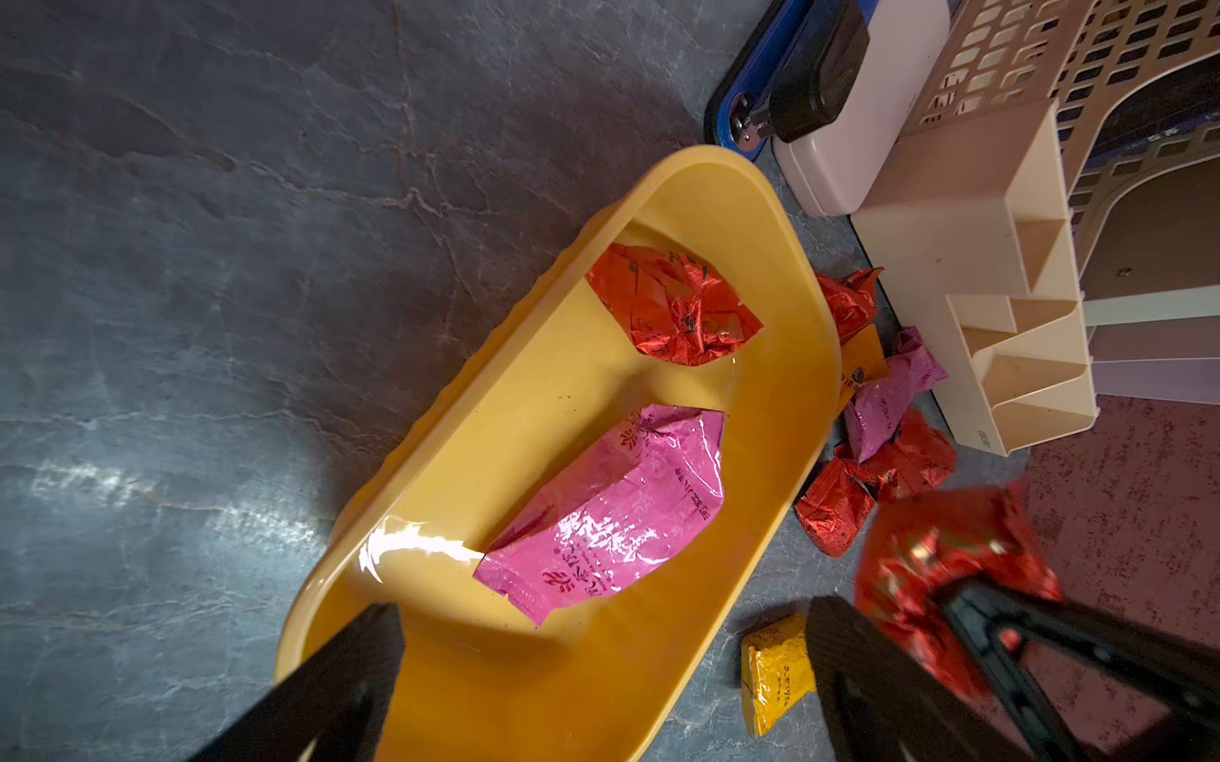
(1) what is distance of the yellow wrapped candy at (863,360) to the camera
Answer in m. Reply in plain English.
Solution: Roughly 0.284 metres.
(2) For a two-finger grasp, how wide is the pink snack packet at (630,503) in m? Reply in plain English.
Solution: Best guess: 0.059 metres.
